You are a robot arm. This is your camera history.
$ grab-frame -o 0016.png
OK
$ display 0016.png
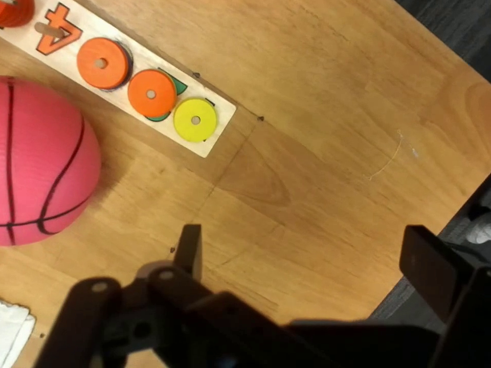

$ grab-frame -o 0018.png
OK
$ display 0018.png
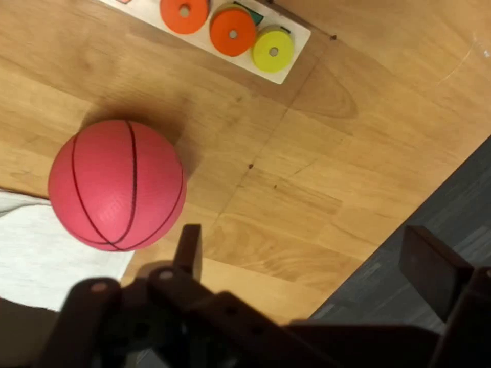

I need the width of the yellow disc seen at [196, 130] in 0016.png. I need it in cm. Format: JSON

{"answer_cm": 3.7}

